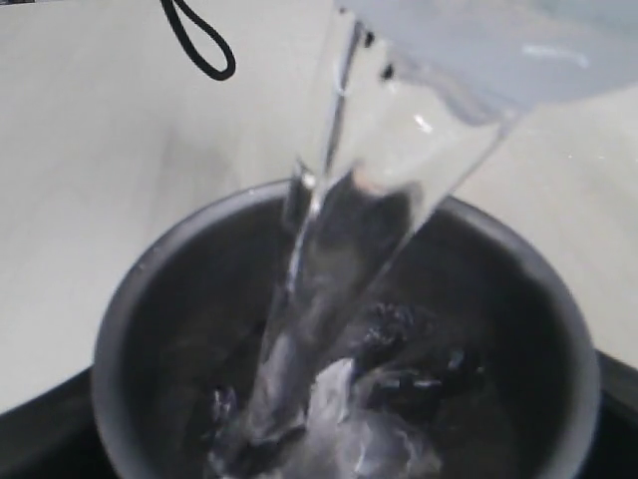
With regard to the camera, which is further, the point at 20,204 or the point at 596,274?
the point at 20,204

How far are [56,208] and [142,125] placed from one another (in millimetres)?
82

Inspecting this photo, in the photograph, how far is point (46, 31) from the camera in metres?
0.421

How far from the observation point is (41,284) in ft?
0.670

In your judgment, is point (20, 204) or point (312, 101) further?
point (312, 101)

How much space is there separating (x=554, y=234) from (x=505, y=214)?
0.023m

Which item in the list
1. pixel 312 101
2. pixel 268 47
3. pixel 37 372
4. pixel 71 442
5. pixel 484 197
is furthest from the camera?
pixel 268 47

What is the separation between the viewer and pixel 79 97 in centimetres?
33.0

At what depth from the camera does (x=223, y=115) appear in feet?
1.016

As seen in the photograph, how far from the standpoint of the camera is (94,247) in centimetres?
22.0

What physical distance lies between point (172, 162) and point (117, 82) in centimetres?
11.7

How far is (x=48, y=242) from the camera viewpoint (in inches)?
8.79

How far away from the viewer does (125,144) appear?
28.5 centimetres

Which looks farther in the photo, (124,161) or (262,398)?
(124,161)

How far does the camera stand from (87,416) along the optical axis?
0.064 meters

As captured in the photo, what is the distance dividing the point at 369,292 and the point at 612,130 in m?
0.252

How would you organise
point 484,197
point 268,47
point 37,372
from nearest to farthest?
point 37,372, point 484,197, point 268,47

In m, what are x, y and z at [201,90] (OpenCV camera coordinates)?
(-0.079, -0.088, 0.336)

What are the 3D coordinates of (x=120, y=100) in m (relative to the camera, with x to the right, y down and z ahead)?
(-0.130, -0.079, 0.326)

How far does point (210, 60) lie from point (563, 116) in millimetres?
248

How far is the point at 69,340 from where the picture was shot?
0.183m

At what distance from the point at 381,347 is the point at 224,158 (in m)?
0.201

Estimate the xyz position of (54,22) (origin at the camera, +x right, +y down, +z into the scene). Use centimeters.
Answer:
(-23.2, -17.4, 43.7)
